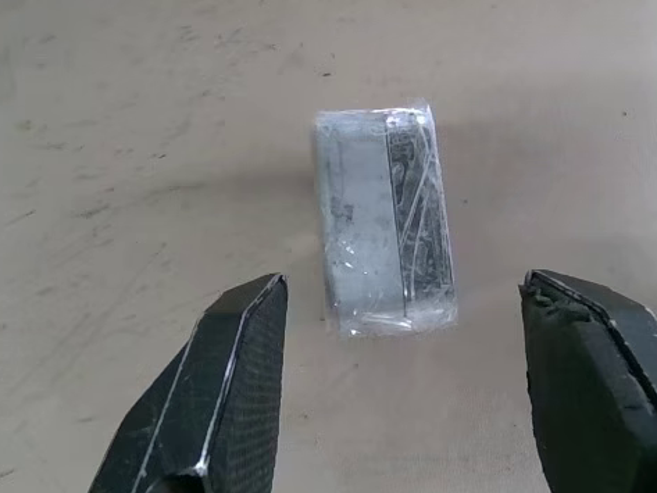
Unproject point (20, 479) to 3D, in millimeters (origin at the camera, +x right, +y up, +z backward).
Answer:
(-65, -50, -119)

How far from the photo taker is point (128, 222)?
0.431 ft

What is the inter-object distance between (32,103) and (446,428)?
0.410 ft

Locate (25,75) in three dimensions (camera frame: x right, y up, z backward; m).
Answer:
(-0.075, 0.042, -0.139)

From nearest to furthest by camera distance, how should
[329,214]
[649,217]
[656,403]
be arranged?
[656,403]
[329,214]
[649,217]

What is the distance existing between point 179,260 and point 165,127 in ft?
0.11

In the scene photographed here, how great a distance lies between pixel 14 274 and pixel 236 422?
3.38 inches

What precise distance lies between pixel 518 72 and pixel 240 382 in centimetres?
11.3

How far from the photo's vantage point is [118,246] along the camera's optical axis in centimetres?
13.0

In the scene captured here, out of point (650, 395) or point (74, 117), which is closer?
point (650, 395)

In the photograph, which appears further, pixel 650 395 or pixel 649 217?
pixel 649 217

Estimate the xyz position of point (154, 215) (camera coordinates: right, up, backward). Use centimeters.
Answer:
(-4.1, 0.7, -13.2)

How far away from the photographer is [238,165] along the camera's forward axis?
0.14 meters

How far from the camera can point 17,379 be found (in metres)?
0.12

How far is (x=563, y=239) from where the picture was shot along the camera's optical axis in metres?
0.13

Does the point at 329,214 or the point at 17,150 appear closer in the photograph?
the point at 329,214

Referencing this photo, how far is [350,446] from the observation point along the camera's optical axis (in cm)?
11.8

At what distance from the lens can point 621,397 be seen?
0.205ft

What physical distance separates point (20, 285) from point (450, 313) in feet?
0.32

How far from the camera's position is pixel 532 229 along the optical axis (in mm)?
132

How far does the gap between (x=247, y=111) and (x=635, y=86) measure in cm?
10.2

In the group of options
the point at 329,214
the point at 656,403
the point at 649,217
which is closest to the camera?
the point at 656,403

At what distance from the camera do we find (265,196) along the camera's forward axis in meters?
0.13
